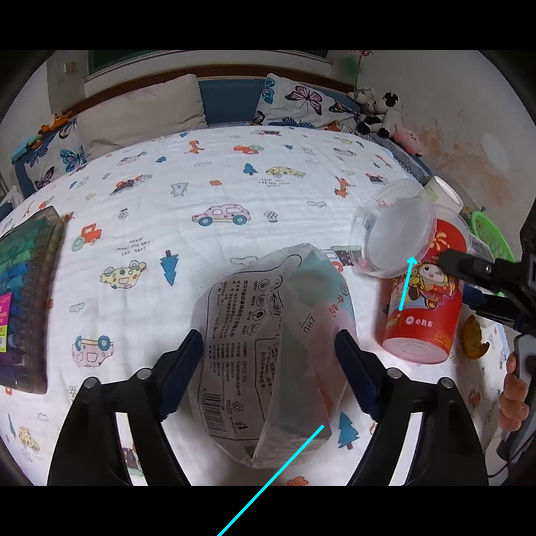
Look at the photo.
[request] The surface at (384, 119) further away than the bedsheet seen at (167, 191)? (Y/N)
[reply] Y.
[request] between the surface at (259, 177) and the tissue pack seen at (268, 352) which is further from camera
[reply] The surface at (259, 177).
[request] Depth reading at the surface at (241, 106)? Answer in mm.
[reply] Approximately 760 mm.
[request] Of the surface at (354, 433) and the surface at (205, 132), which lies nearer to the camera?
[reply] The surface at (354, 433).
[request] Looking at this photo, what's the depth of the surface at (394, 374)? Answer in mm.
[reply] Approximately 65 mm.
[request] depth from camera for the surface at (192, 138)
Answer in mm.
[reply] Approximately 275 mm.
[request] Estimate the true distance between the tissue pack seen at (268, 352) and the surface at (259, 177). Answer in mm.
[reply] Approximately 208 mm.
